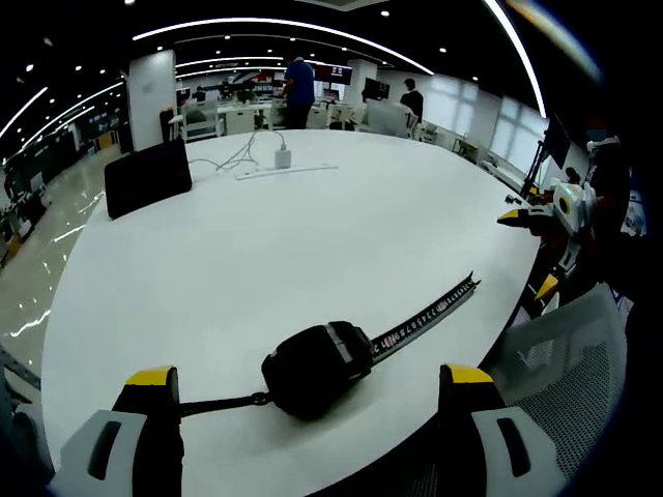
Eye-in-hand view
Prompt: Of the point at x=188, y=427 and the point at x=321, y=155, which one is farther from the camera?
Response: the point at x=321, y=155

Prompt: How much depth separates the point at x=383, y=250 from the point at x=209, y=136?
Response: approx. 203.2 centimetres

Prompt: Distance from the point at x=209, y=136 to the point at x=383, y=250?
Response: approx. 306.9 centimetres

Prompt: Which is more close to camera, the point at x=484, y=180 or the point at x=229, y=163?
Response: the point at x=229, y=163

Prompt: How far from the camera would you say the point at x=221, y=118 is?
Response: approx. 233.6 centimetres

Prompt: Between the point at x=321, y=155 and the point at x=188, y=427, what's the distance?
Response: approx. 74.9 centimetres

